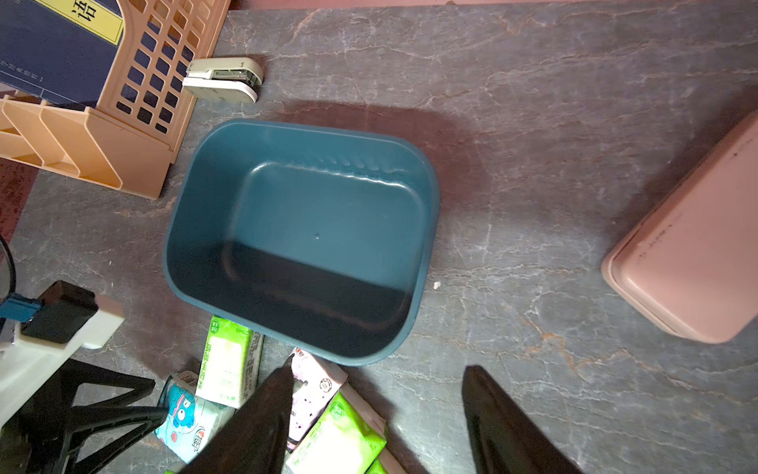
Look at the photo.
The beige file organizer at <111, 145> stays put; if you carried the pink case at <683, 265> there, would you move it right or left across the image?
Answer: left
With respect to the pink case at <683, 265>, where is the beige file organizer at <111, 145> in depth from the camera: farther or closer?
Answer: farther
robot gripper, avoid the beige file organizer at <111, 145>: which vertical image direction?
Answer: down
